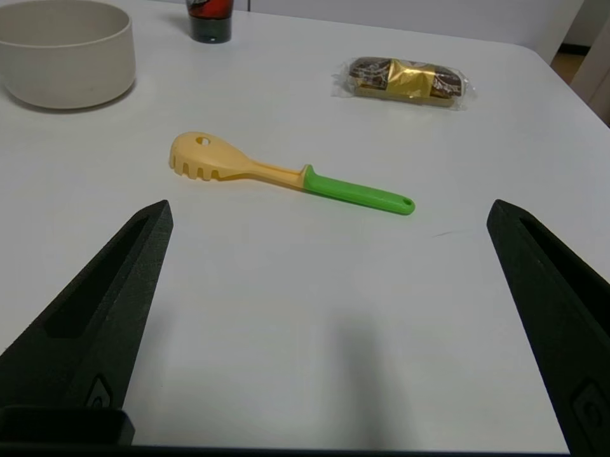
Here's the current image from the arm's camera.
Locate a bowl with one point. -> (56, 52)
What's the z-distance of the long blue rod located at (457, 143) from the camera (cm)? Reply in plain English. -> I don't see a long blue rod.
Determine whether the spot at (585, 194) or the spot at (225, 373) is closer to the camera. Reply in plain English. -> It looks like the spot at (225, 373) is nearer.
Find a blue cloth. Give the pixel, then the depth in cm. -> I can't spot any blue cloth.
